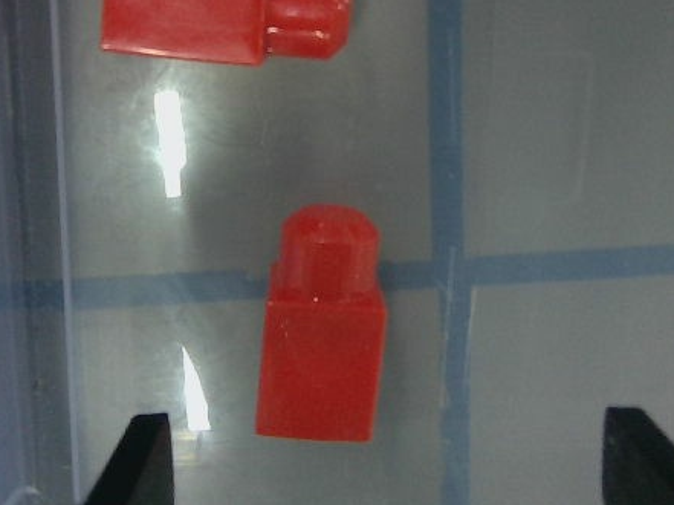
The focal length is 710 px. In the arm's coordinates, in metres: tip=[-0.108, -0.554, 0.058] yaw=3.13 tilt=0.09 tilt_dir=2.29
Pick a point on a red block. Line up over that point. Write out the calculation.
Red block: pixel (326, 306)
Where the gripper would land: (371, 378)
Gap right in the picture ≈ -0.011 m
Gap up in the picture ≈ 0.019 m
Picture right, in the arm's axes = (cos(yaw), sin(yaw)) = (cos(3.13), sin(3.13)) = (-1.000, 0.012)
Picture up, in the arm's axes = (-sin(yaw), cos(yaw)) = (-0.012, -1.000)
Move = gap right · picture right + gap up · picture up = -0.011 · (-1.000, 0.012) + 0.019 · (-0.012, -1.000) = (0.011, -0.019) m
Target = tip + move = (-0.108, -0.554) + (0.011, -0.019) = (-0.097, -0.573) m
Length of the move = √(0.011² + (-0.019)²) = 0.022 m
Lined up before the move (within 0.02 m)? 0.022 ≥ 0.02, so no
